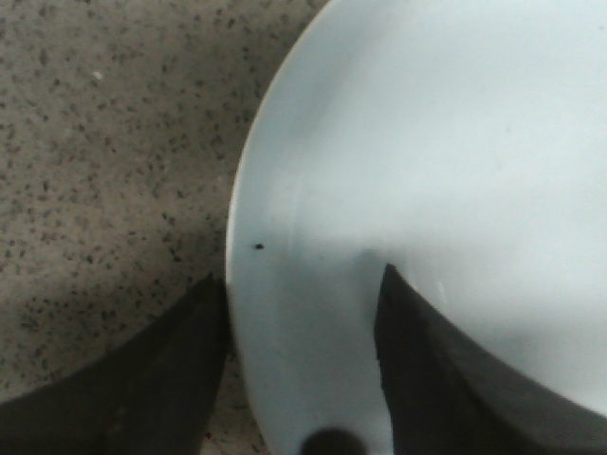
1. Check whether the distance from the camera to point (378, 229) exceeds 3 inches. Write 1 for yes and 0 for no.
1
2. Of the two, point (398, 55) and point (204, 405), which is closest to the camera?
Between point (398, 55) and point (204, 405), the lens is nearest to point (204, 405).
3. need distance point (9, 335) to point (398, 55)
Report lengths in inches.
The distance of point (9, 335) from point (398, 55) is about 5.1 inches.
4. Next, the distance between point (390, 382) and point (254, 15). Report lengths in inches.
Point (254, 15) lies at a distance from point (390, 382) of about 4.1 inches.
